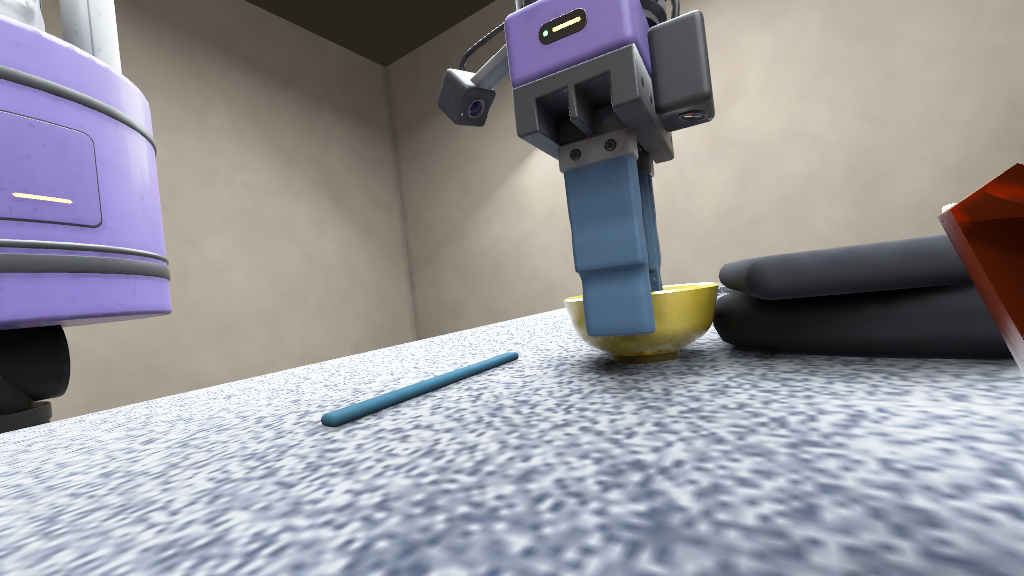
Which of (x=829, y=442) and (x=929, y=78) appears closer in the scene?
(x=829, y=442)

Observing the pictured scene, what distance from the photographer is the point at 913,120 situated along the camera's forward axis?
5.376 ft

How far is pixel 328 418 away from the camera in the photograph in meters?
0.156

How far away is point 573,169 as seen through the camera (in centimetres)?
17.7

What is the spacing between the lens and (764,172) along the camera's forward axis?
1925 mm

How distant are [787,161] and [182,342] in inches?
117.91

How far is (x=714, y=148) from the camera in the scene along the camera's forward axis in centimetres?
203.4

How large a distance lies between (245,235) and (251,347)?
62.6cm

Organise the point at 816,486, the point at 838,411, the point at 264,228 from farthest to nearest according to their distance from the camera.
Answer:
the point at 264,228
the point at 838,411
the point at 816,486

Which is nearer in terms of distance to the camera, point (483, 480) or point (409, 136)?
point (483, 480)

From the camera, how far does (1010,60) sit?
4.889 feet

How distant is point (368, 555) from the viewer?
7.4 cm

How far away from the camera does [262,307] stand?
7.710 ft

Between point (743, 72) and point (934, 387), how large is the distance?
2313 millimetres

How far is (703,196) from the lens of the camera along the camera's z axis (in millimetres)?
2074

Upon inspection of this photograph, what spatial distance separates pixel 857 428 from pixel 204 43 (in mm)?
3082

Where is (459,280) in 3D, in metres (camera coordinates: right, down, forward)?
(-0.381, -0.054, 2.998)

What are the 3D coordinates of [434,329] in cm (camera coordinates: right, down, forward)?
(-59.5, 31.8, 316.7)

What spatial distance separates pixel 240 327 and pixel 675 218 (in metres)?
2.404

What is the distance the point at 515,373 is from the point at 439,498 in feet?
0.423

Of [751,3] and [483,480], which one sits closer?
[483,480]

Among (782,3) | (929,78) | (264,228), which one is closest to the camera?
(929,78)

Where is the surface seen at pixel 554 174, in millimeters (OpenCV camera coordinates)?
(260, -694, 2525)
